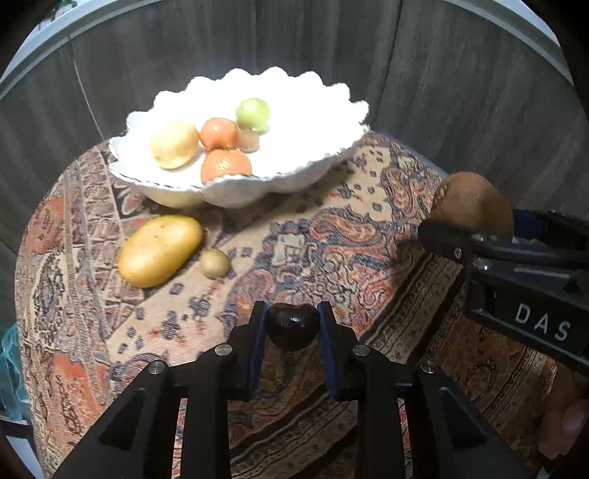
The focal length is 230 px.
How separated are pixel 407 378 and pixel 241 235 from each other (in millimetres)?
161

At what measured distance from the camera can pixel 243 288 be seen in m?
0.164

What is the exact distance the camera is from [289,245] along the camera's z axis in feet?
0.605

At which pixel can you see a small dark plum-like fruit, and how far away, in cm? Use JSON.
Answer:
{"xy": [293, 329], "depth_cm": 10.5}

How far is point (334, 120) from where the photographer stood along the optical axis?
23.3 cm

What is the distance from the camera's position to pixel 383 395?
53 mm

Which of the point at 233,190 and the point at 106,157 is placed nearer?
the point at 233,190

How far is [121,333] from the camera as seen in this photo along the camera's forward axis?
0.135m

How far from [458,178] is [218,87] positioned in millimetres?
338

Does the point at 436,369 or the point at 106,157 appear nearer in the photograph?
the point at 436,369

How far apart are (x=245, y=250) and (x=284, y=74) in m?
0.280

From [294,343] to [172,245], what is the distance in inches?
4.45

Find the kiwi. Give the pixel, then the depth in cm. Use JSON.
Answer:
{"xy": [469, 202], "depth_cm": 9.1}

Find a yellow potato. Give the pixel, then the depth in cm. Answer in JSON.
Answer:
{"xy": [161, 250], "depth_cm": 14.7}

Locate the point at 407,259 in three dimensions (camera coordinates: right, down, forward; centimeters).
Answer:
(10.1, 0.8, 17.9)

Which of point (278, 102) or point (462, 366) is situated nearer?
point (462, 366)

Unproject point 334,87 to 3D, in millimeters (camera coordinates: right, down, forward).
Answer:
(55, -211, 235)

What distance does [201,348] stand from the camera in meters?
0.138

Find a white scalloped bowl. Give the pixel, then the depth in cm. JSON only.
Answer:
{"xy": [313, 161], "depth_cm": 14.0}

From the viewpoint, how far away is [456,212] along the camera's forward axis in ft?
0.318

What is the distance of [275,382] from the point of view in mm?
129
